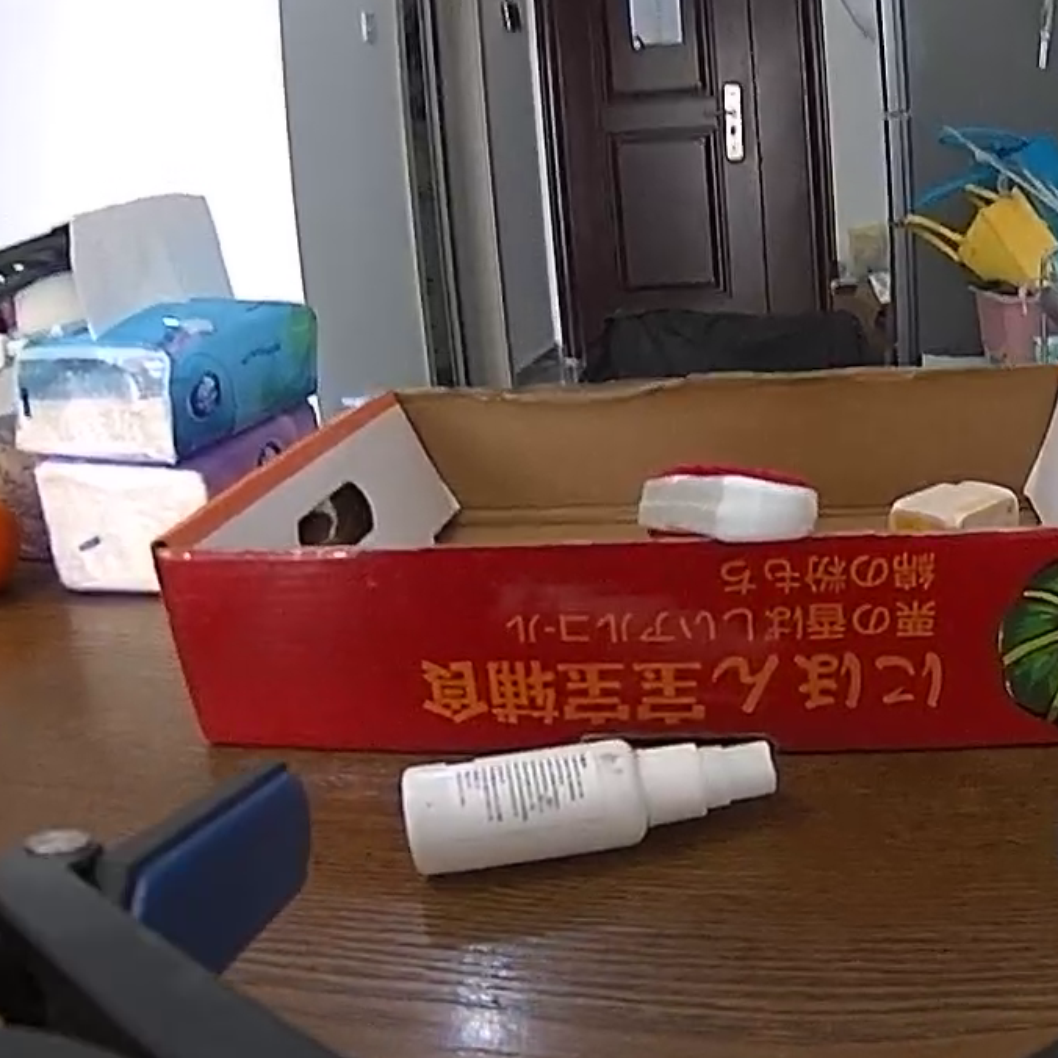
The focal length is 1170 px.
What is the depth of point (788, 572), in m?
0.315
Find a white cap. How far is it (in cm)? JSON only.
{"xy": [683, 778], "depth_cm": 29.2}
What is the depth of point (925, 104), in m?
2.852
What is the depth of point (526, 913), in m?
0.272
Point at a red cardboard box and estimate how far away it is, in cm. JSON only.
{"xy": [439, 573], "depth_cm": 32.6}
